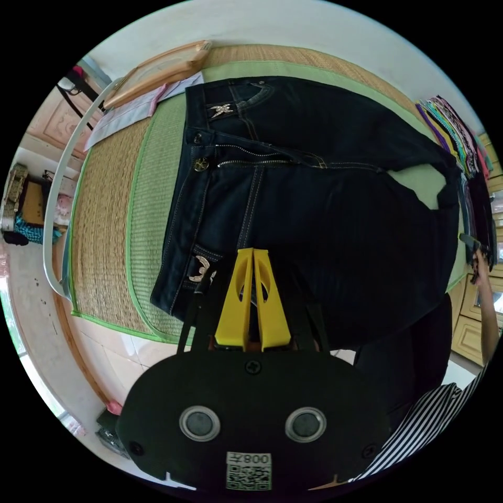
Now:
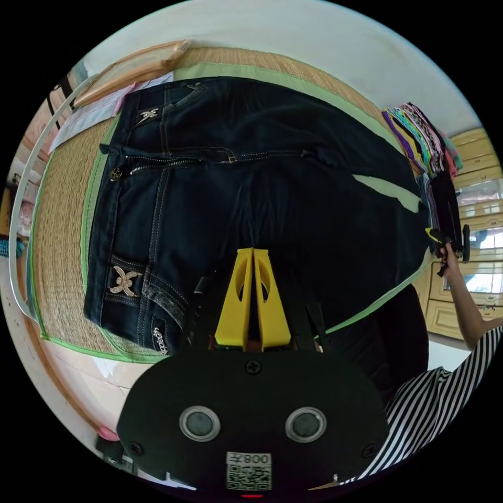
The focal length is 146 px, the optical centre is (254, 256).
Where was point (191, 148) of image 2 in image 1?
[281, 148]
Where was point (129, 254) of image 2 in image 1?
[215, 246]
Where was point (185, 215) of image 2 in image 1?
[280, 215]
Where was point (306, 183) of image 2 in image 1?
[381, 196]
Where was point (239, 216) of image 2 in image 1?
[328, 222]
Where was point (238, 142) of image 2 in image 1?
[324, 149]
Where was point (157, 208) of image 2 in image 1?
[250, 205]
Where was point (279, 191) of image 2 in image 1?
[361, 201]
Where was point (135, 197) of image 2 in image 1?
[225, 190]
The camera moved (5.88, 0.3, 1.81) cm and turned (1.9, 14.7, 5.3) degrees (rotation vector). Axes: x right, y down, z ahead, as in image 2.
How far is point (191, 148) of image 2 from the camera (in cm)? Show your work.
Same point in image 1: (281, 148)
Lens distortion: too large to triangulate
Depth by eye ≈ 14.2 cm
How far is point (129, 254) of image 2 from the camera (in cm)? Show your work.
Same point in image 1: (215, 246)
Lens distortion: too large to triangulate
Depth by eye ≈ 13.1 cm
